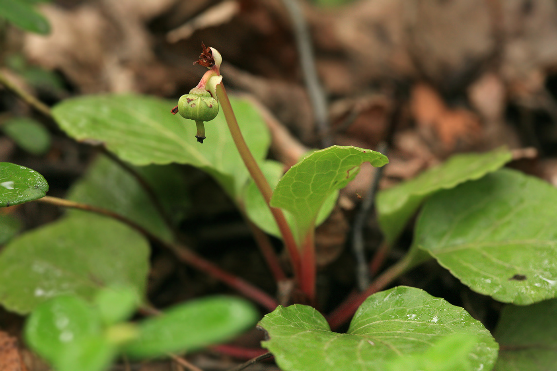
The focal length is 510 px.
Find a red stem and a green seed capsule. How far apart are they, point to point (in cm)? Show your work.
Red stem: pixel (259, 179), depth ≈ 7.9 cm
Green seed capsule: pixel (197, 105), depth ≈ 6.5 cm
Offset across the image ≈ 1.2 cm
Depth offset = 7.9 - 6.5 = 1.4 cm
Total distance = √(offset across the image² + depth offset²) = √(1.2² + 1.4²) = 1.8 cm
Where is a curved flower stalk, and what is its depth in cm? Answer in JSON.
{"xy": [207, 111], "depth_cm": 6.6}
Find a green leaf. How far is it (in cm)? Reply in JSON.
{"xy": [372, 333], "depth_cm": 7.0}
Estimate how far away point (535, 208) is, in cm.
9.0
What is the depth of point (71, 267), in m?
0.098
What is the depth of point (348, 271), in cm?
11.0
